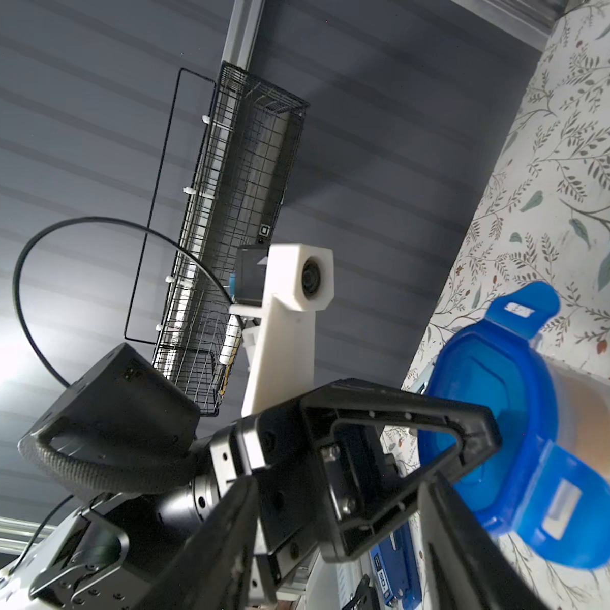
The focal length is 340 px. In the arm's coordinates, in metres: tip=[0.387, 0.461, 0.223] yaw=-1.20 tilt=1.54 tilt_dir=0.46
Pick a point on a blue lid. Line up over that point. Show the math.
Blue lid: at (533, 486)
Going straight down, the gripper lands at: (581, 556)
Offset right in the image ≈ 0.006 m (measured in the arm's xy plane; from this camera angle, the point appears left of the landing spot)
Offset up in the image ≈ 0.016 m
Image right, in the arm's axes = (cos(yaw), sin(yaw)) = (cos(-1.20), sin(-1.20)) = (0.362, -0.932)
Image up, in the arm's axes = (-sin(yaw), cos(yaw)) = (0.932, 0.362)
Move = offset right · image right + offset up · image up = 0.006 · (0.362, -0.932) + 0.016 · (0.932, 0.362) = (0.017, 0.000) m
Goal = tip + move = (0.387, 0.461) + (0.017, 0.000) = (0.404, 0.461) m
Distance to move = √(0.017² + 0.000²) = 0.017 m
Lined up already (within 0.02 m)? 0.017 < 0.02, so yes
